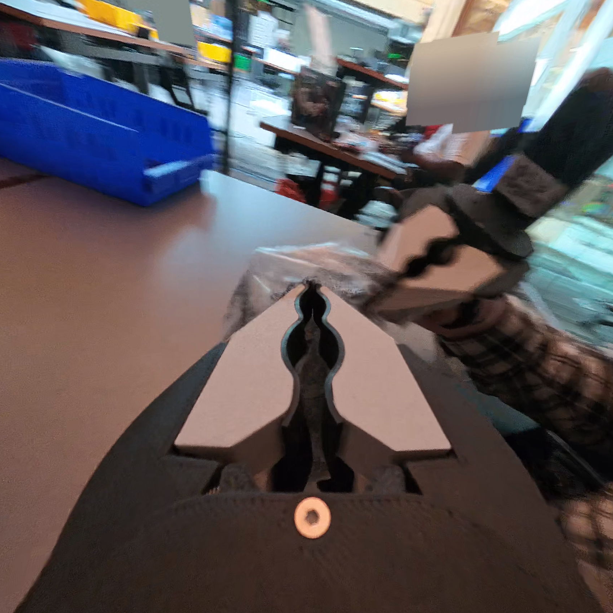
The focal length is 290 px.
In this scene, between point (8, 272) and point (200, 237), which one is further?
point (200, 237)

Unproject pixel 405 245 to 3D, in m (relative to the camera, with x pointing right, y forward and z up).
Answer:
(0.059, 0.169, 0.035)

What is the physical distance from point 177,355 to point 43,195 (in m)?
0.331

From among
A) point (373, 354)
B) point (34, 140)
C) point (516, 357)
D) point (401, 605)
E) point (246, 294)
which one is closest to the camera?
point (401, 605)

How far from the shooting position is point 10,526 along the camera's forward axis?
0.152 m

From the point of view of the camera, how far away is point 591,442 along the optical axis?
1.037 feet

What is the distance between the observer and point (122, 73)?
2.480 metres

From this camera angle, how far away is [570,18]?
330.0 cm

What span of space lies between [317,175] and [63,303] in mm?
1537

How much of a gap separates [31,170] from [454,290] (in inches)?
22.94

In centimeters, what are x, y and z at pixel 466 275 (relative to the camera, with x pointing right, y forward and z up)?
(9.6, 17.0, 1.8)

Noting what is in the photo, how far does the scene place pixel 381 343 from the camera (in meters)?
0.093

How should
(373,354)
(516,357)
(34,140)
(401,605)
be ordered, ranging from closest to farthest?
(401,605), (373,354), (516,357), (34,140)

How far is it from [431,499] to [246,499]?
35 millimetres

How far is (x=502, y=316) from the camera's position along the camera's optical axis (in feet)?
0.840

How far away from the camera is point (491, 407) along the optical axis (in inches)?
16.81

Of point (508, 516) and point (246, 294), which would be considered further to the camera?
point (246, 294)

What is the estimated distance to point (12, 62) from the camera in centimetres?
47.0

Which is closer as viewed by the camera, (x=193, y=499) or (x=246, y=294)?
(x=193, y=499)

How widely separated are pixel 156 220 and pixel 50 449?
1.064 ft

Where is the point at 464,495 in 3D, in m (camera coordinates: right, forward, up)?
(0.031, 0.053, -0.036)

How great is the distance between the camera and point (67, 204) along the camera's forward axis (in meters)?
0.396
